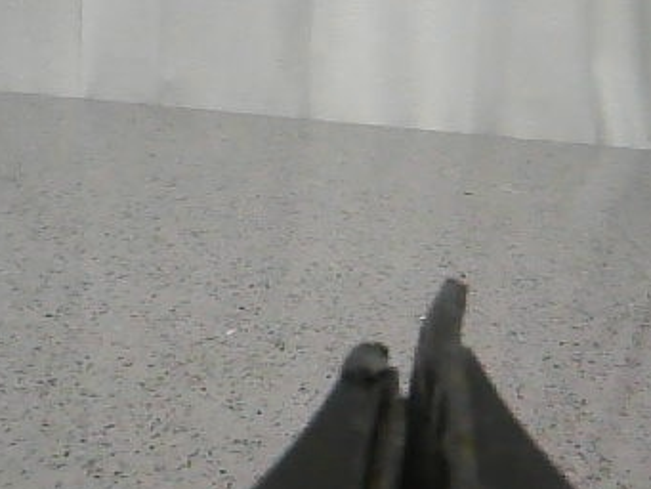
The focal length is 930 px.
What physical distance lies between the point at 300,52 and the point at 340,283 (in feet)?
1.193

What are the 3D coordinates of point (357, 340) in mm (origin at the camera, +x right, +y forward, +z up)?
(14, 398, -41)

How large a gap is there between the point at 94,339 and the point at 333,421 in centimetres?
30.6

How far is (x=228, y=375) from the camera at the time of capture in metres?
0.364

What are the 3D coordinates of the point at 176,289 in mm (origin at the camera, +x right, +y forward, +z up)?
(-67, 439, -20)

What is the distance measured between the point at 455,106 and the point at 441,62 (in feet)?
0.130

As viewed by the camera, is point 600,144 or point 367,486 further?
point 600,144

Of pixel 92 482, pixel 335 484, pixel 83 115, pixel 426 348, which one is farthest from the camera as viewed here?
pixel 83 115

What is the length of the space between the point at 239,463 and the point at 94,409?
0.194 ft

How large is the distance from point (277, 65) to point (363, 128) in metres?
0.088

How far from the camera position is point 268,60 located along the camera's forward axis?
2.545 ft

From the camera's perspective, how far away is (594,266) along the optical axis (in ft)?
1.649

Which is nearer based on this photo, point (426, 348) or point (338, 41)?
point (426, 348)

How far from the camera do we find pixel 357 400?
99 mm

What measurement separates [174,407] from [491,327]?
0.151m

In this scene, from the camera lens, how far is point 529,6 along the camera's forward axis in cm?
74.9

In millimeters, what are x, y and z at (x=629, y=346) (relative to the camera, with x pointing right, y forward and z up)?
(135, 408, -46)

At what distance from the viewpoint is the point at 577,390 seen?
0.367 metres

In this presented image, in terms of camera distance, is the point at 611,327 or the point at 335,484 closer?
the point at 335,484

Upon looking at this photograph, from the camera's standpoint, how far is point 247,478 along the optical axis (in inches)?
11.85

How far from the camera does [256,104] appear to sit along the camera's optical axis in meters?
0.790

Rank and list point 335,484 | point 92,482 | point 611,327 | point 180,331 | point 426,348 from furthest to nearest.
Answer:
point 611,327, point 180,331, point 92,482, point 426,348, point 335,484

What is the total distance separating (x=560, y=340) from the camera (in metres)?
0.410
